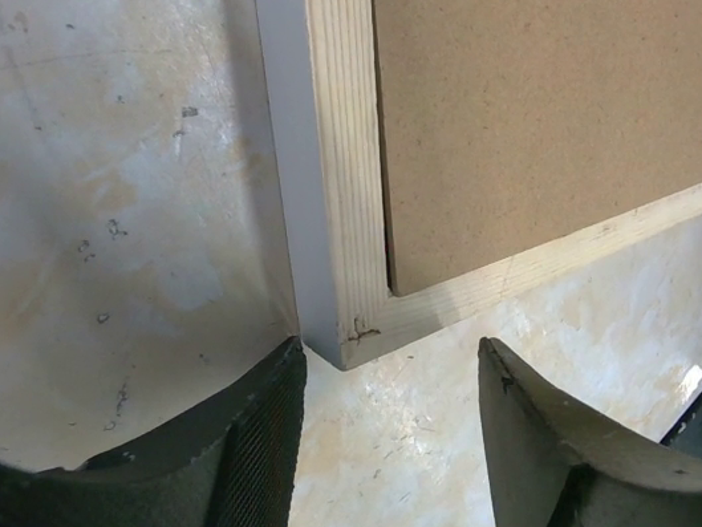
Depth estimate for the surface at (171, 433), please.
3.4 in
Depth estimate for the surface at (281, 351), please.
5.3 in
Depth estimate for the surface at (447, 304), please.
5.9 in
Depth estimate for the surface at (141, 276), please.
5.0 in
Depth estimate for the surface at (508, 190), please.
5.9 in
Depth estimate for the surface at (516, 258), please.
6.3 in
